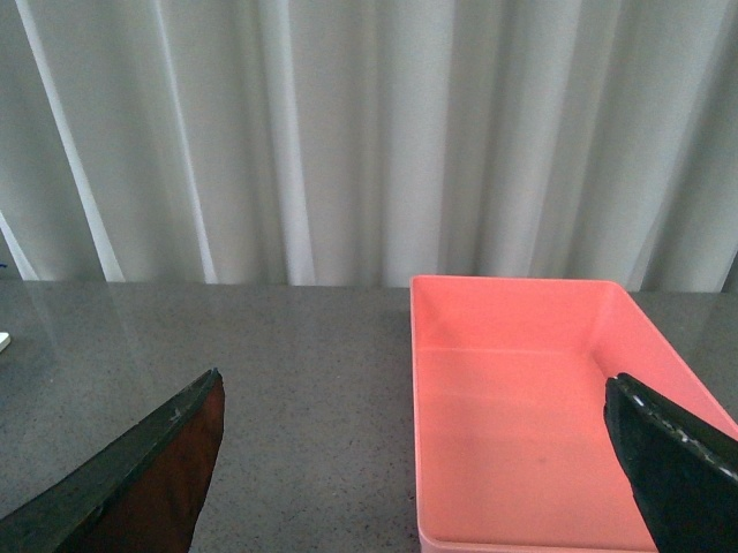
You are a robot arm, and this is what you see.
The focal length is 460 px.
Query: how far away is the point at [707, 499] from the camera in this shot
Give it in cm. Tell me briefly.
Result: Around 7.3 centimetres.
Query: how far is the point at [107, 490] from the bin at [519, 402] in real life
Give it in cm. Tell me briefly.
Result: Best guess: 48.6 centimetres.
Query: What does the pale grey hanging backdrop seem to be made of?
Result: Fabric
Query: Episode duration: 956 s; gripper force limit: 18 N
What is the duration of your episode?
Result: 956 s
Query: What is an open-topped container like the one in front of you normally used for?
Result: Holding or storing items
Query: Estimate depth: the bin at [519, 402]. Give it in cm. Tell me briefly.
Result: 49.6 centimetres from the camera.
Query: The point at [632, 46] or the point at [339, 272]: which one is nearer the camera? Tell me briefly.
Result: That's the point at [632, 46].
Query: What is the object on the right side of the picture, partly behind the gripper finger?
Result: It is an empty, coral-red open bin.
